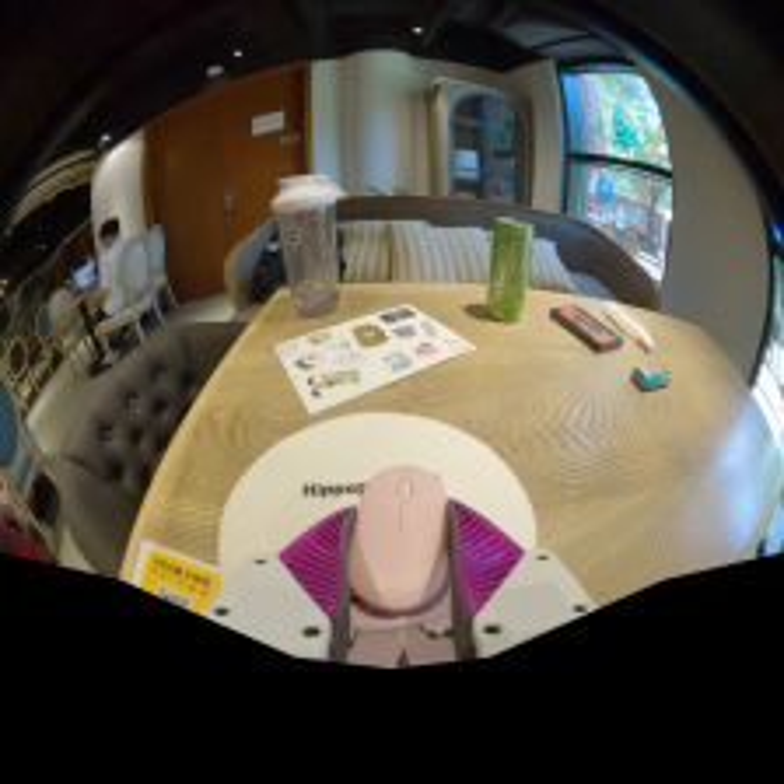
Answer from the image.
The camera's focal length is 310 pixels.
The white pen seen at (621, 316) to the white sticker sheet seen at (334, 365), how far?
Approx. 505 mm.

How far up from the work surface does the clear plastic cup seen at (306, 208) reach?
Approx. 202 mm.

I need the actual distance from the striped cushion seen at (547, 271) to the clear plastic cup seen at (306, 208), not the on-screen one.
Approx. 1059 mm.

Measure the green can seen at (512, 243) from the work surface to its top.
Approx. 141 mm.

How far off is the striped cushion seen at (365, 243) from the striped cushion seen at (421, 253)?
Approx. 283 mm.

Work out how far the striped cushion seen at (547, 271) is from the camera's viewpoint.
Approx. 1052 mm.

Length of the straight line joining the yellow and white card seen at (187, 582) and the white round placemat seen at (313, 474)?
Approx. 141 mm.

